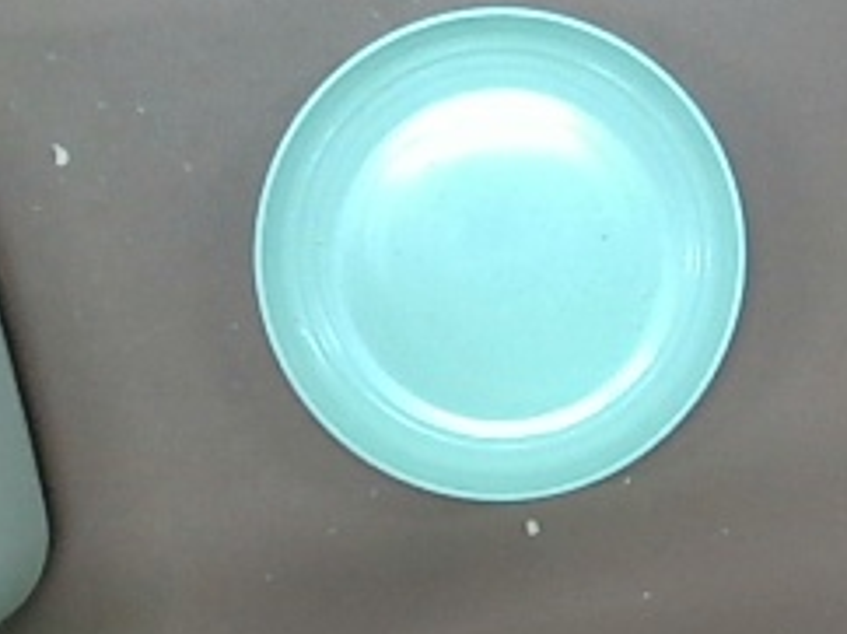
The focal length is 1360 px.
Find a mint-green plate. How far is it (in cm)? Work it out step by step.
Pixel: (502, 225)
Edge pixels: (500, 8), (500, 499)
Apparent span = 499 - 8 = 491 px
Physical span ~ 19.8 cm
Distance from the camera = focal length * physical span / apparent span = 1360 * 19.8 / 491 = 54.8 cm
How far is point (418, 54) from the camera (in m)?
0.541
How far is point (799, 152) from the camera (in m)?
0.563
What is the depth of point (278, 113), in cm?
56.2
